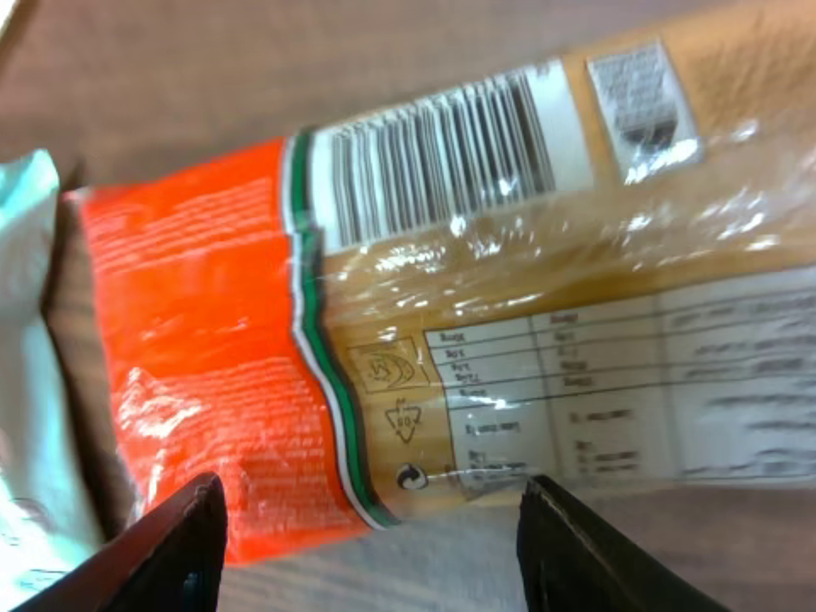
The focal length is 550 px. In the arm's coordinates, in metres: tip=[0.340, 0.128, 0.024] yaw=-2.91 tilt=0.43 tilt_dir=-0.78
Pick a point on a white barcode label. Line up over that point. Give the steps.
White barcode label: pixel (459, 153)
Going straight down, the gripper lands at: (380, 484)
Error right in the image ≈ 0.013 m
Error up in the image ≈ 0.061 m
Image right, in the arm's axes = (cos(yaw), sin(yaw)) = (cos(-2.91), sin(-2.91)) = (-0.973, -0.230)
Image up, in the arm's axes = (-sin(yaw), cos(yaw)) = (0.230, -0.973)
Move = error right · image right + error up · image up = 0.013 · (-0.973, -0.230) + 0.061 · (0.230, -0.973) = (0.001, -0.062) m
Goal = tip + move = (0.340, 0.128) + (0.001, -0.062) = (0.341, 0.066) m
Distance to move = √(0.001² + (-0.062)²) = 0.062 m
Lined up already (within 0.02 m)? 0.062 ≥ 0.02, so no
